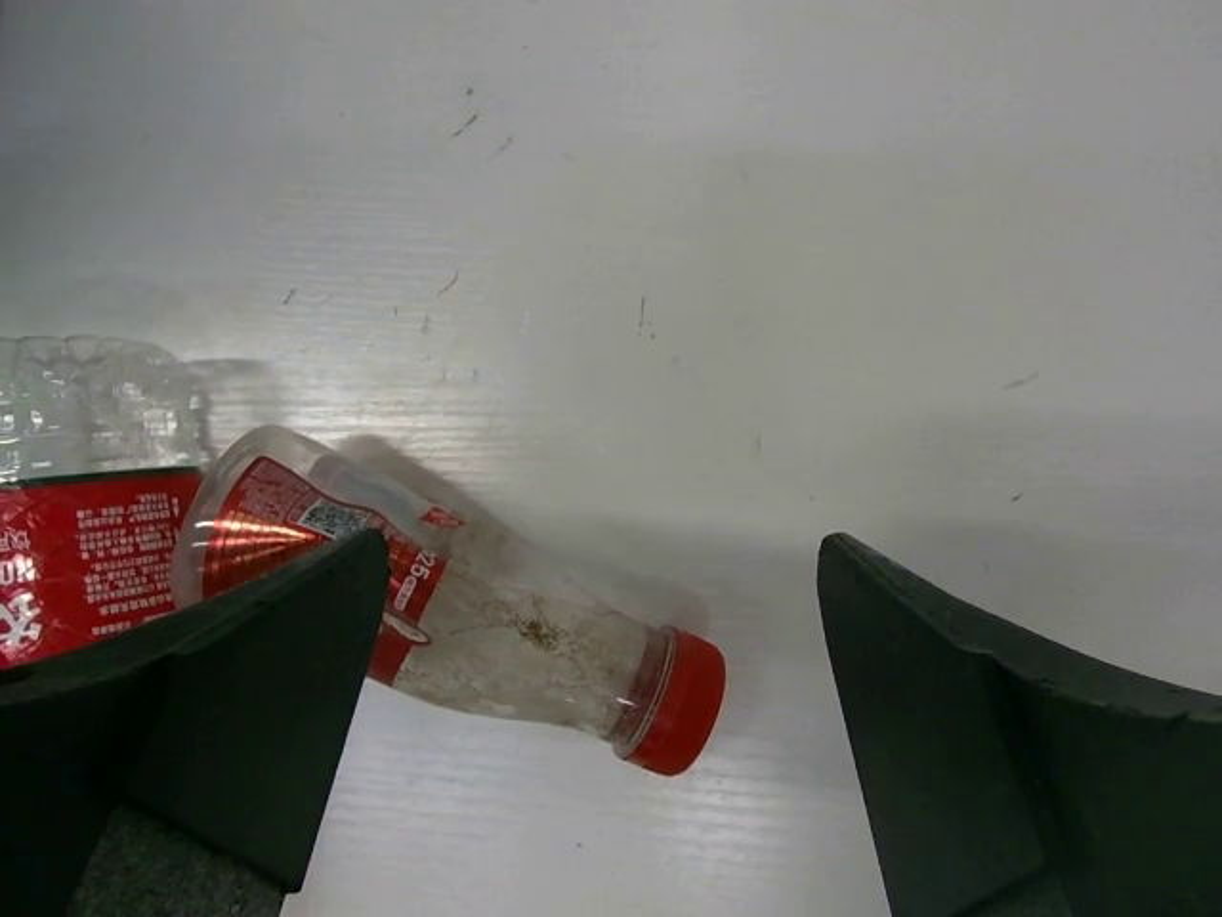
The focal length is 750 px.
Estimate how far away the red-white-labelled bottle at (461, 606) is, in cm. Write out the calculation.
Actual size ≈ 14.3 cm
Edges: (196, 502), (718, 708)
Apparent size = √((718 − 196)² + (708 − 502)²) = 561 px
Depth = focal length × actual size / apparent size = 750 × 14.3 / 561 = 19.1 cm
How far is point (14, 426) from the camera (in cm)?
18.6
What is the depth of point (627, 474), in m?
0.238
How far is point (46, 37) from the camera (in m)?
0.245
